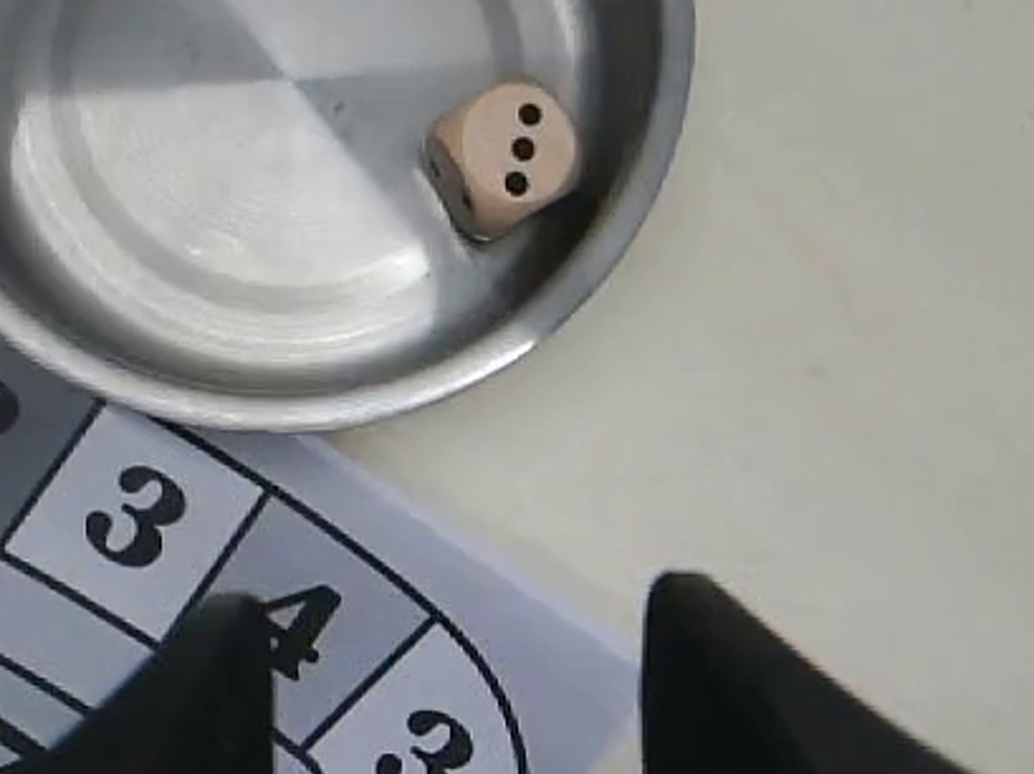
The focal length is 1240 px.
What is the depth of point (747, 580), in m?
0.303
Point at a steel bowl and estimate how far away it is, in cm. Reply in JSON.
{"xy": [160, 56], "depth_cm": 30.7}
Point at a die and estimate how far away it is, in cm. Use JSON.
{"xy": [501, 155], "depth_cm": 27.9}
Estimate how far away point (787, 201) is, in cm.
31.5
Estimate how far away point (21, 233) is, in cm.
29.6
